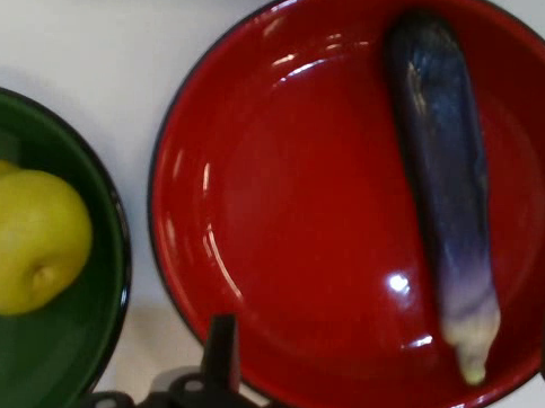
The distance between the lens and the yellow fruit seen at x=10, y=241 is 34.3 centimeters.
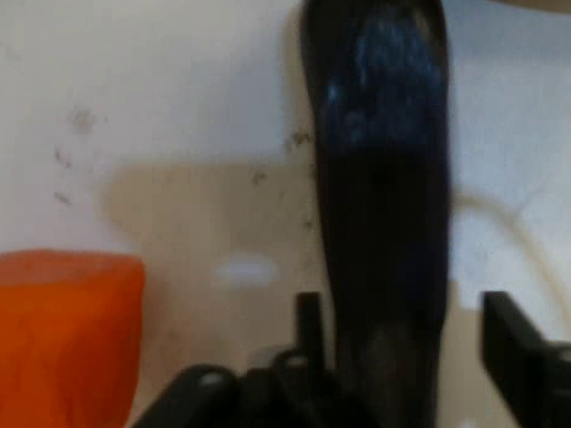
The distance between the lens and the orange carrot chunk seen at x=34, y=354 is 19.1 centimeters.
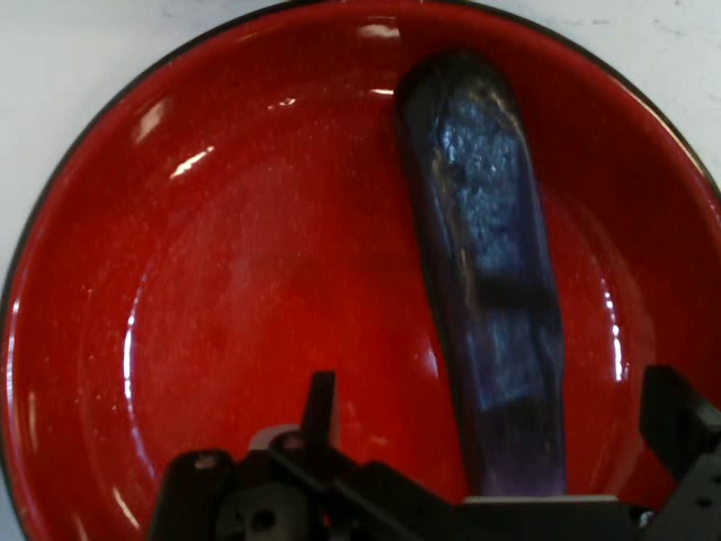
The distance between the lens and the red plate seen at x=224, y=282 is 24.9 centimeters.
